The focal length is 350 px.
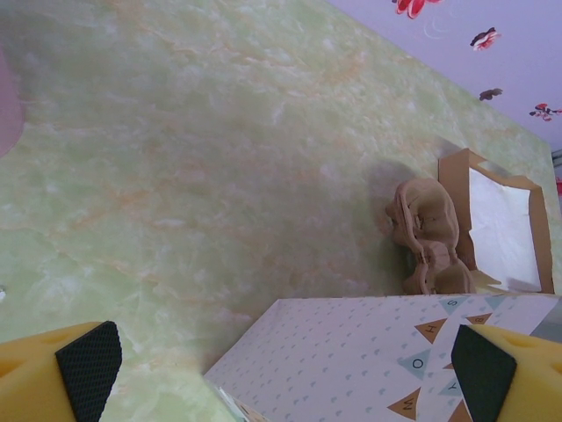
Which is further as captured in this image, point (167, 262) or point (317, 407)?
point (167, 262)

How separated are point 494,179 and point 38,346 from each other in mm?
716

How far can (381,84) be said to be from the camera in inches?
22.69

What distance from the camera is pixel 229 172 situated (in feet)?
1.31

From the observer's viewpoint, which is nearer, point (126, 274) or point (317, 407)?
point (317, 407)

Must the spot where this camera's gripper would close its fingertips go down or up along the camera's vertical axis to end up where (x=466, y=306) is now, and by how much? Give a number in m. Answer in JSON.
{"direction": "down", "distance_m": 0.025}

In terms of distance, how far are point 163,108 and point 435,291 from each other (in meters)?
0.43

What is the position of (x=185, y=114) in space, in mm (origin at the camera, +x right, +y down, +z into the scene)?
(-109, -109, 393)

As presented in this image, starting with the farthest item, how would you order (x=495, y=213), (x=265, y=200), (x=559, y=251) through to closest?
(x=559, y=251) > (x=495, y=213) > (x=265, y=200)

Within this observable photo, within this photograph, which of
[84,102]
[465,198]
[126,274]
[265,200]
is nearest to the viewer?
[126,274]

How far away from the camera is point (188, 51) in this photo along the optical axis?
1.366 feet

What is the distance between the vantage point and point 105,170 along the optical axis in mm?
337

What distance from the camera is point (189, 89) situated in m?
0.40

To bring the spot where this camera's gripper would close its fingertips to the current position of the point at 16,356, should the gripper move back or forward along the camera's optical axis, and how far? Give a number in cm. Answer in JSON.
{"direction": "back", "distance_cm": 2.4}

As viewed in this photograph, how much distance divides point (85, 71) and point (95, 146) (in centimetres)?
8.3

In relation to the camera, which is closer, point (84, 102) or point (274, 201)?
point (84, 102)

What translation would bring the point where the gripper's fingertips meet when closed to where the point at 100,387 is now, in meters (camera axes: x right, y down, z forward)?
(-0.046, 0.015, -0.009)

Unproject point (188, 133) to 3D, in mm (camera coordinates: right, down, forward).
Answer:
(-105, -87, 389)

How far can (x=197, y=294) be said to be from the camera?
34.8 cm

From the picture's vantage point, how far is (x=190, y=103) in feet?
1.31

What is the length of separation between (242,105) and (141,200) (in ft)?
0.58

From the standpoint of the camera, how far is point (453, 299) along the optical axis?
209 mm

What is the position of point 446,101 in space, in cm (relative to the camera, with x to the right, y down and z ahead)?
(31.8, -20.9, 65.8)

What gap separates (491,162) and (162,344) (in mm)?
675

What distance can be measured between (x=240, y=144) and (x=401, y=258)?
0.914 ft

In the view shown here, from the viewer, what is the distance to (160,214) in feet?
1.15

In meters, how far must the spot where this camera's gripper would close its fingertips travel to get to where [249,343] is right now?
0.25
